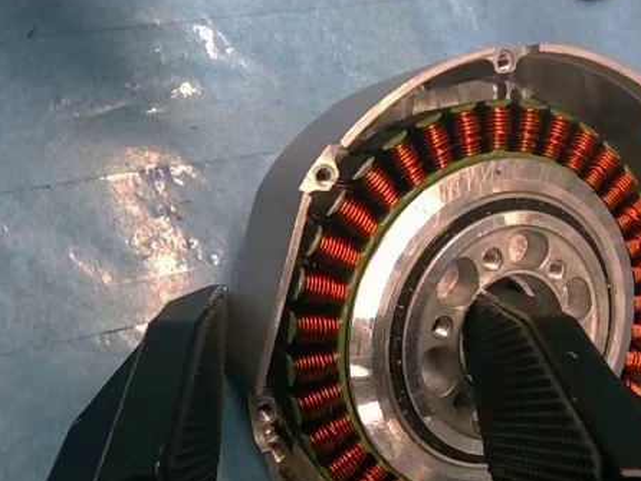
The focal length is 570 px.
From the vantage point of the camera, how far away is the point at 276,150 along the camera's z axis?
131mm

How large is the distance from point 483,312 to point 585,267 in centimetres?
2.8

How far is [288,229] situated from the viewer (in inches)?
3.52

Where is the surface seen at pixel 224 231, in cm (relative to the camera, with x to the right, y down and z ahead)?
(-2.1, -0.2, 12.3)

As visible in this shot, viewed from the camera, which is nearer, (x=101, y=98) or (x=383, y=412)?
(x=383, y=412)

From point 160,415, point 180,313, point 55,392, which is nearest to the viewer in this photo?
point 160,415

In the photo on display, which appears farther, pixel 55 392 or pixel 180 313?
pixel 55 392

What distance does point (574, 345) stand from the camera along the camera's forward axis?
0.257 ft

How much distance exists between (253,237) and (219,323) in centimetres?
2.1

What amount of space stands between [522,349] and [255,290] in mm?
43

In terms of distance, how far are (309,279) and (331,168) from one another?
0.018 meters

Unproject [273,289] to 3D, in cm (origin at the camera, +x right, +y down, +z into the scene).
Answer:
(-0.7, 0.8, 9.0)

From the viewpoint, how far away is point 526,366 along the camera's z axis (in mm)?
79

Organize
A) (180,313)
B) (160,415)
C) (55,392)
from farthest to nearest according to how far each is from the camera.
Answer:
1. (55,392)
2. (180,313)
3. (160,415)

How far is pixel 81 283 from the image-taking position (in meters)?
0.112

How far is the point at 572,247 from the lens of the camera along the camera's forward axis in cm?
10.9

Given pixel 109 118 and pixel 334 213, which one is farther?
pixel 109 118

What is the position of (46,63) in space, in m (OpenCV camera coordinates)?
(-0.059, -0.038, 0.117)

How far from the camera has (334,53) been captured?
143 mm

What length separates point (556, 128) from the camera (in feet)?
0.346

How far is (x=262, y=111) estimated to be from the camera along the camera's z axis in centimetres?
13.2

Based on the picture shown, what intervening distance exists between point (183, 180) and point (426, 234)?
0.182 ft

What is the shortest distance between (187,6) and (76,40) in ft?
0.089
